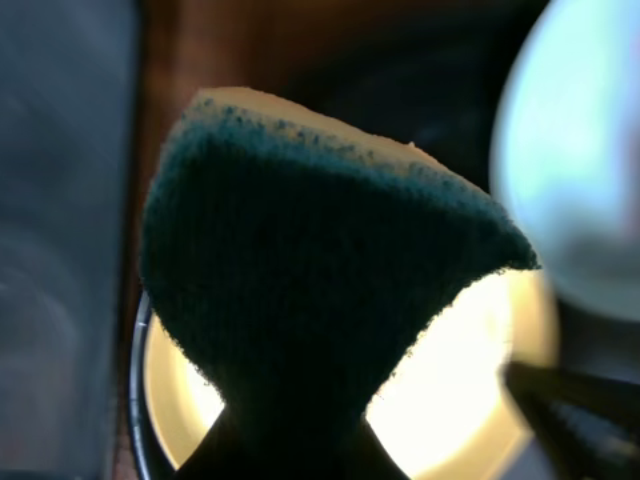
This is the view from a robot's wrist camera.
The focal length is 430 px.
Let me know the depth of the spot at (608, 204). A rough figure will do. 0.23 m.
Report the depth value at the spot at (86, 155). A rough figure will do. 0.19 m.
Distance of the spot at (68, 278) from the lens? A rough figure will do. 0.20 m.
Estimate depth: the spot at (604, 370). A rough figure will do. 0.25 m.
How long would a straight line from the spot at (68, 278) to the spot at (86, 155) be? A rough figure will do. 0.06 m.
